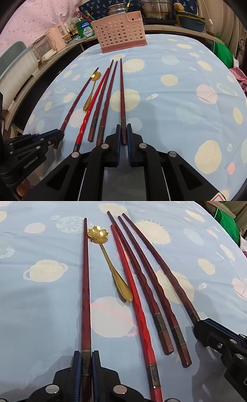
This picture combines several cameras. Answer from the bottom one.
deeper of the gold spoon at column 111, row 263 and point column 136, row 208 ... Point column 136, row 208
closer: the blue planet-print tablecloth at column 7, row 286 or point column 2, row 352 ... Point column 2, row 352
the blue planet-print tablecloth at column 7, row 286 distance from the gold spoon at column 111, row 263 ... 11 cm
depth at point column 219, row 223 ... 82 cm
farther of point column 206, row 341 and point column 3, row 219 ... Point column 3, row 219
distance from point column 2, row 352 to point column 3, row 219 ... 21 cm
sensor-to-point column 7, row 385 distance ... 9 cm
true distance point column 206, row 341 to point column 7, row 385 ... 18 cm
